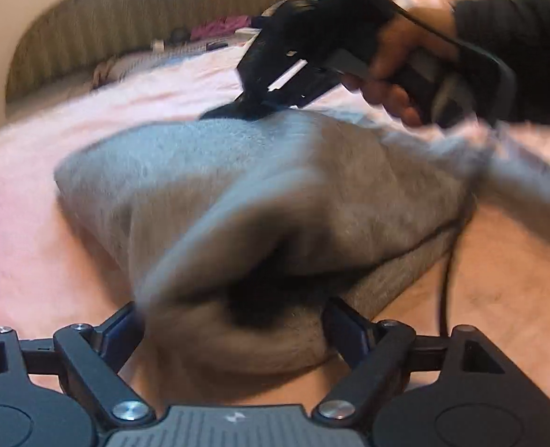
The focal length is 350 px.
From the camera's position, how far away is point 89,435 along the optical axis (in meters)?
0.047

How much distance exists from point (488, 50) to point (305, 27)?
0.457 feet

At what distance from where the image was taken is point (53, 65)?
1082 mm

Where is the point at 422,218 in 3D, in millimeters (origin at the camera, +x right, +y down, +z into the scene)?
(78, -3, 175)

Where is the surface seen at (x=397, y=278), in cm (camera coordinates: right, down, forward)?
(5.9, 2.6, 16.2)

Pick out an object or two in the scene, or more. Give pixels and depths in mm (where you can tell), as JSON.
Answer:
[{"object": "padded headboard", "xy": [155, 4], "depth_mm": 1252}, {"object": "black cable", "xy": [448, 266]}, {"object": "grey knit garment", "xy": [239, 191]}]

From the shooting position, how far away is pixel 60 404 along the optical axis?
0.053 metres

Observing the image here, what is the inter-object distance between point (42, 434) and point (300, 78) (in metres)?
0.305

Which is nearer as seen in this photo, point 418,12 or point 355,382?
point 355,382

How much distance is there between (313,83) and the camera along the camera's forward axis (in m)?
0.299

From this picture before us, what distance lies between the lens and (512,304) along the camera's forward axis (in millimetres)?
156

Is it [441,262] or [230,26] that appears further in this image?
[230,26]

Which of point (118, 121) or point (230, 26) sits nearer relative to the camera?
point (118, 121)

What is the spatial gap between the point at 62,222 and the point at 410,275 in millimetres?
258

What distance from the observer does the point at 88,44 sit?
114.0 centimetres

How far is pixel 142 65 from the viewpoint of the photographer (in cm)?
99.1

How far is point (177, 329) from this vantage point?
116 millimetres

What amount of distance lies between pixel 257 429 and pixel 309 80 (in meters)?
0.291
